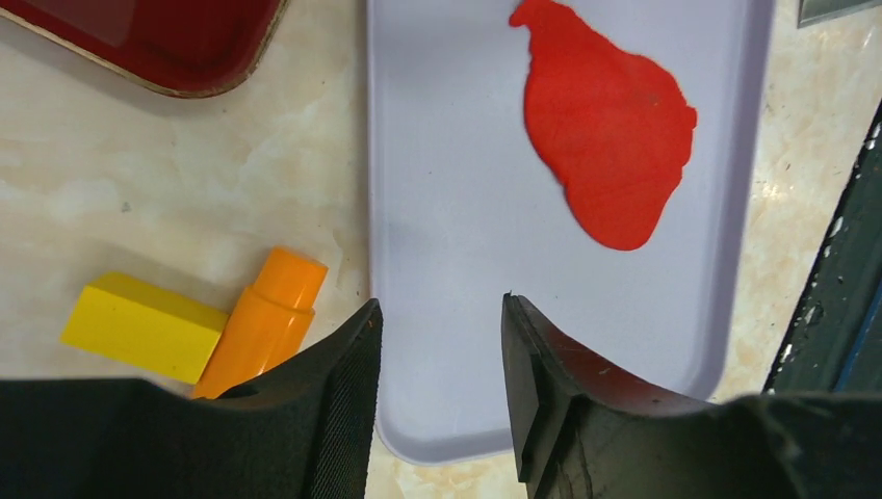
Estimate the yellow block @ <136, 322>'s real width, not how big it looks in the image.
3.1 cm.

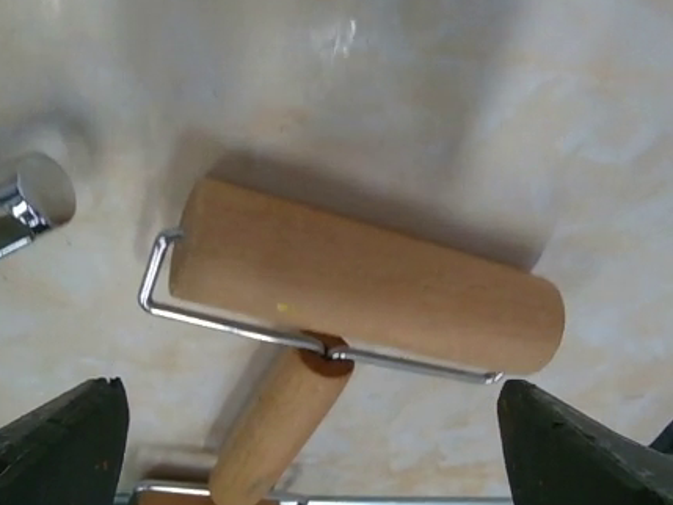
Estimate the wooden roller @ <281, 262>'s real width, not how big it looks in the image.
3.0 cm.

